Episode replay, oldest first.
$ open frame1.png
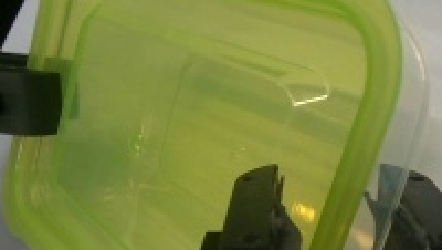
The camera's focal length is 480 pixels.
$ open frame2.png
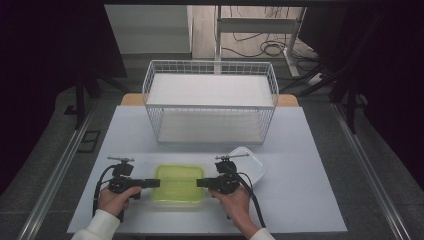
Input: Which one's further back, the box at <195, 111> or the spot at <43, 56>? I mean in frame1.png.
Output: It would be the spot at <43, 56>.
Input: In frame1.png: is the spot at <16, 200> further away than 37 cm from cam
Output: no
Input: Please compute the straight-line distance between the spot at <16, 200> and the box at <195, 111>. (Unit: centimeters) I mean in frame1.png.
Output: Estimated: 7.9 cm.
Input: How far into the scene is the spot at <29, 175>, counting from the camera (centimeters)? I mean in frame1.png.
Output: 19.4 cm.
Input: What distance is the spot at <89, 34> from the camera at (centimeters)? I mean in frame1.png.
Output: Depth: 19.2 cm.
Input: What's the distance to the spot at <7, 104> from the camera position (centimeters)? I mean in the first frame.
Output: 18.0 cm or so.
